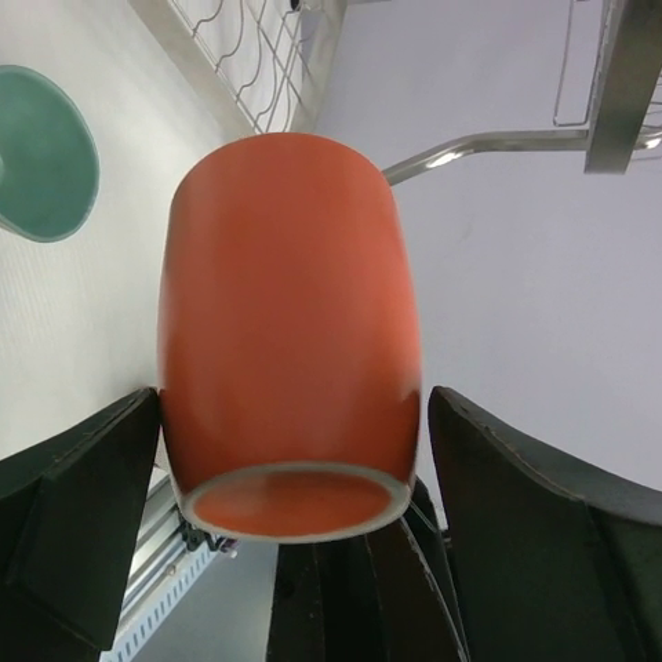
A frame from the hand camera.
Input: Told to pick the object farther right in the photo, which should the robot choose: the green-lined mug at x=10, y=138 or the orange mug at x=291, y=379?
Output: the orange mug
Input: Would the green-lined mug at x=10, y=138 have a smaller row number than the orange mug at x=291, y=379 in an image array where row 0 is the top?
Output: yes
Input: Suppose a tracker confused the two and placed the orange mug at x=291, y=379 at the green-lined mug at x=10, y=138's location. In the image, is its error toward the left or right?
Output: left
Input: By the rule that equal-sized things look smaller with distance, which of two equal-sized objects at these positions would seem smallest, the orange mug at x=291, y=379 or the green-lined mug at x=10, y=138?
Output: the green-lined mug
